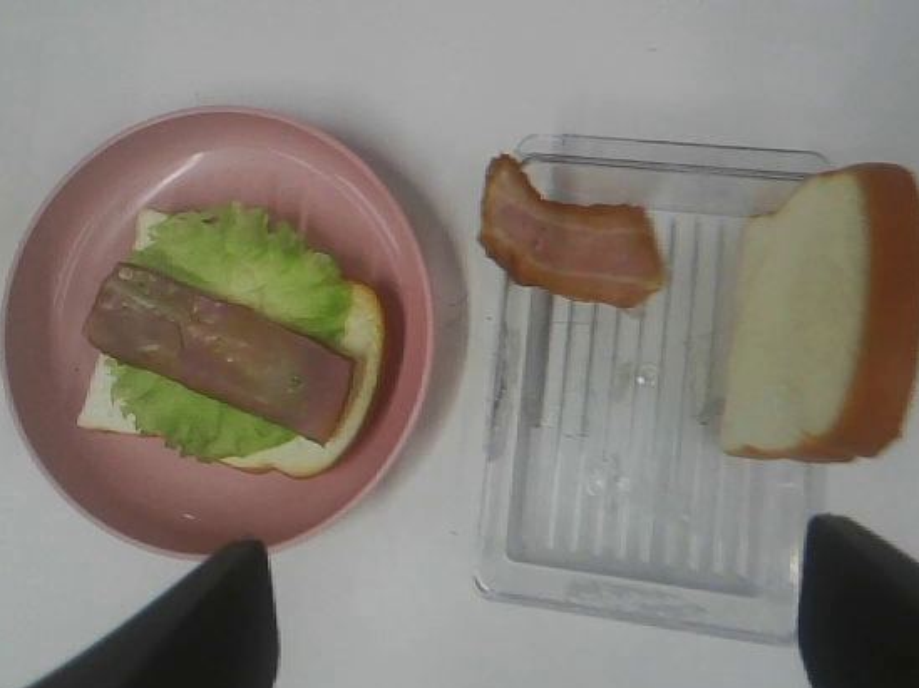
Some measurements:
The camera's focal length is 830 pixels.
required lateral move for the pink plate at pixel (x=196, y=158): Left.
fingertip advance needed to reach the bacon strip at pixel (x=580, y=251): 28.2 cm.
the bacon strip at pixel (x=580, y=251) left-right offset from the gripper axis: Right by 3.3 cm.
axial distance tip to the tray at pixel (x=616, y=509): 23.5 cm.
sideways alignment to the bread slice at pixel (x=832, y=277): Right by 10.2 cm.
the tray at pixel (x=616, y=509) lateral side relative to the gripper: Right.
